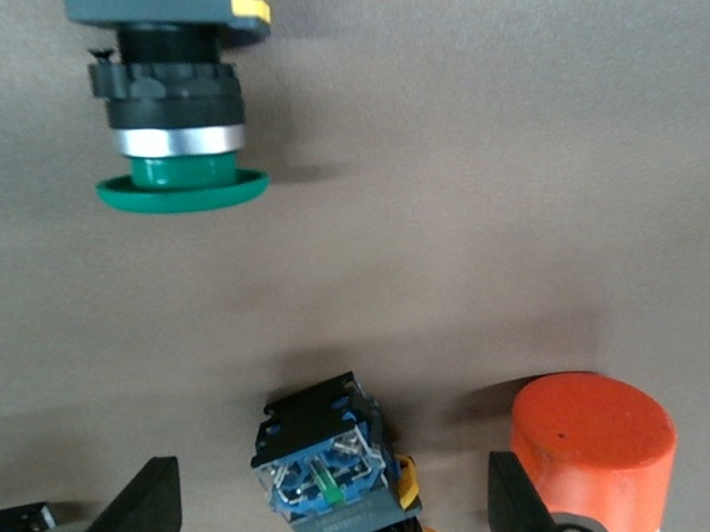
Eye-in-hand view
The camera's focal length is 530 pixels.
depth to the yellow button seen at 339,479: 15.3 cm
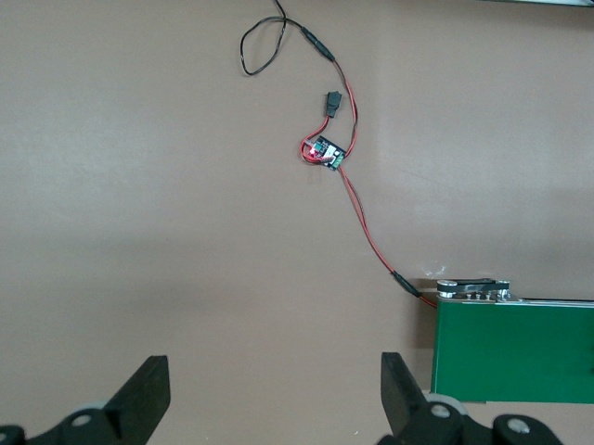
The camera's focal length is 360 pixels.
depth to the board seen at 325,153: 55.4 cm
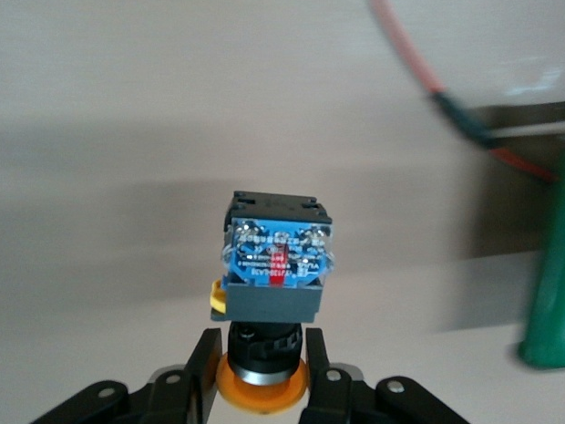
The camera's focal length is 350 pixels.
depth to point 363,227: 25.9 cm
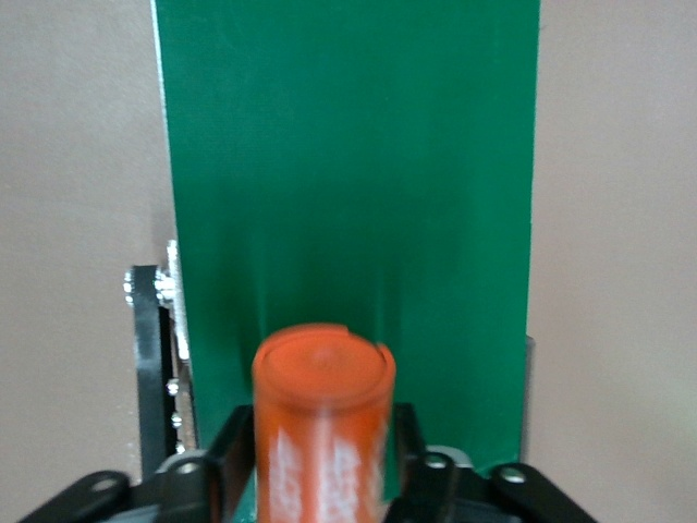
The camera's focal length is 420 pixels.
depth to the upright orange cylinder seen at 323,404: 12.9 cm
